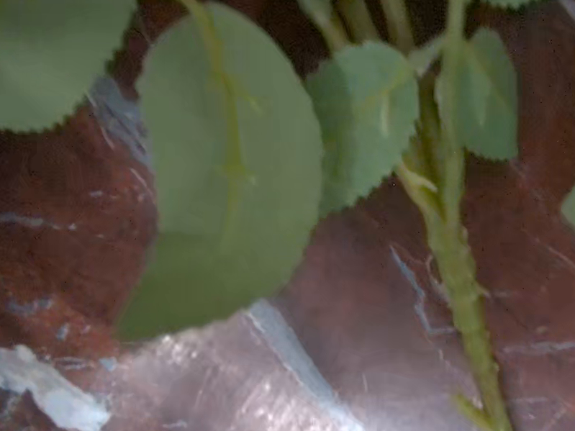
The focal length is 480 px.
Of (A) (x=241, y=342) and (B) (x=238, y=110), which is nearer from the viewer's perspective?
(B) (x=238, y=110)

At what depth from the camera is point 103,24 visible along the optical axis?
0.092m

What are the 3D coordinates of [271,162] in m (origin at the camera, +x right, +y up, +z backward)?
(-0.001, 0.007, -0.074)

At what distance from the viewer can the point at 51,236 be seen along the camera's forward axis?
0.123m

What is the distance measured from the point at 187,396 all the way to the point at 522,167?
0.094 metres

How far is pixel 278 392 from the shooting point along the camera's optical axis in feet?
0.392

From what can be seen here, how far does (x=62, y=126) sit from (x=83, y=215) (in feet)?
0.058

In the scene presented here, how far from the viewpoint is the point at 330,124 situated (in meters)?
0.077

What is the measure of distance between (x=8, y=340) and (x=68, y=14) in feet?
0.244

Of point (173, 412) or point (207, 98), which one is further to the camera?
point (173, 412)

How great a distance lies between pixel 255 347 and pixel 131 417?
0.036 metres

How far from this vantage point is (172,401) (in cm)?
12.5

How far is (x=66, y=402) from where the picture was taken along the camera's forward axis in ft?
0.425

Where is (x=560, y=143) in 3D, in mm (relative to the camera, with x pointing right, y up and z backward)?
(59, 15, -97)

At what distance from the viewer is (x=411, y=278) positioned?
0.109m

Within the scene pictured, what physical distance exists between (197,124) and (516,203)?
0.221 feet

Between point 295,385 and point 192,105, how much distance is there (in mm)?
67

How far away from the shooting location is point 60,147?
11.9 centimetres

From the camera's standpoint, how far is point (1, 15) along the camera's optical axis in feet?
0.305

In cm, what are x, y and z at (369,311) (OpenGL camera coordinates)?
(2.0, -2.1, -11.2)
